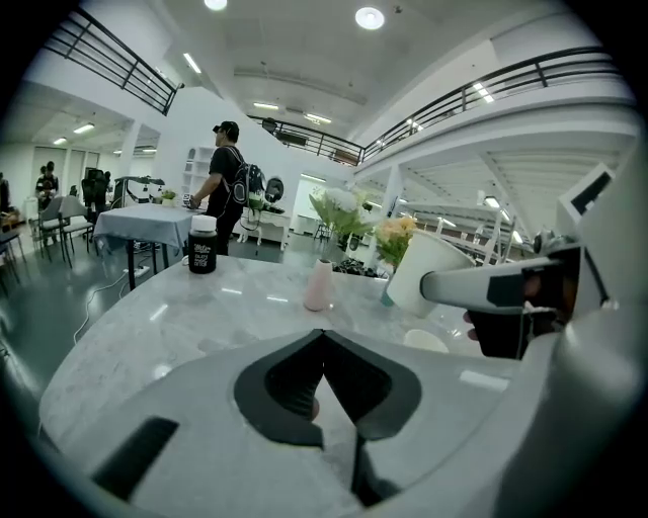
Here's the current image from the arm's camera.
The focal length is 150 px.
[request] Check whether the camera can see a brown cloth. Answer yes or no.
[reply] No.
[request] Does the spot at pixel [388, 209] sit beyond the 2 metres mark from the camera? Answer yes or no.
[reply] Yes.
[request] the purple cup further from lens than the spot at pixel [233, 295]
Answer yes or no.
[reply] Can't see any purple cup.
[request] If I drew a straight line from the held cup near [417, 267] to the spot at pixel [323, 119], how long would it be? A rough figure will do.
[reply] 6.3 metres.
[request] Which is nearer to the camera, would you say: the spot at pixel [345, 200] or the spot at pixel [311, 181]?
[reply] The spot at pixel [345, 200].
